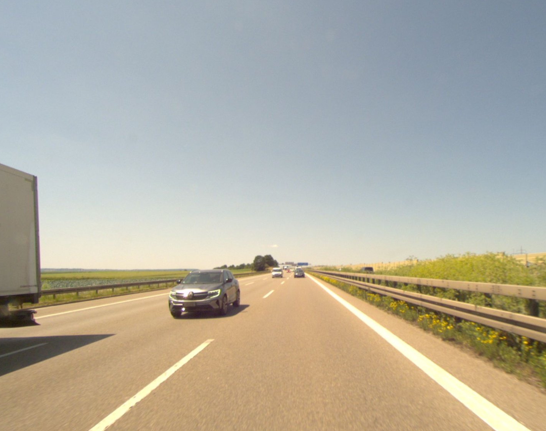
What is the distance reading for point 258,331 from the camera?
9016 mm

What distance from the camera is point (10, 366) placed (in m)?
6.55

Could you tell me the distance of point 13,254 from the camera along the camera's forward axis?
8303 mm

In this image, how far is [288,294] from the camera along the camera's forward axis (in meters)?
21.3

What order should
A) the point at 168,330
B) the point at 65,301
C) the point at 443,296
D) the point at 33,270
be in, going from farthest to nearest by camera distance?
the point at 65,301, the point at 168,330, the point at 33,270, the point at 443,296

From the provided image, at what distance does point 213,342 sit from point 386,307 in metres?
7.24

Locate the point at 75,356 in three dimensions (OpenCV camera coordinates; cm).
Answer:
(-400, 290, 711)

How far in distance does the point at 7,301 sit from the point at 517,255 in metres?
51.0

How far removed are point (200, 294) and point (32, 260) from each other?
449 cm

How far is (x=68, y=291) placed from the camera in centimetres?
1995

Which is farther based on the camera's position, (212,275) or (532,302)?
(212,275)

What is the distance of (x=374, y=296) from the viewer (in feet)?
49.8

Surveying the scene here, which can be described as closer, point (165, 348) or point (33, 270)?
point (165, 348)

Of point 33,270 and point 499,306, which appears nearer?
point 499,306

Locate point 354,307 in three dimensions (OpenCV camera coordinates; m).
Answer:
(3.27, 3.62, 13.11)

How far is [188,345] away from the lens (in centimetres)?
775

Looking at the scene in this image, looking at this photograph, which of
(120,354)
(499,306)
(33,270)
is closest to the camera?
(499,306)

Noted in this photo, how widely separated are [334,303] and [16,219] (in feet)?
37.6

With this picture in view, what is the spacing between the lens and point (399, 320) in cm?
947

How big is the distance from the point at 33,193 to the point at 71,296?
14245mm

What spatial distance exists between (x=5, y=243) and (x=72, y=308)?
1066 centimetres

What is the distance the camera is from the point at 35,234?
9.02 meters

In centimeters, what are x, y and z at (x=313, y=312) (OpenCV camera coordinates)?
(156, 360, 1246)
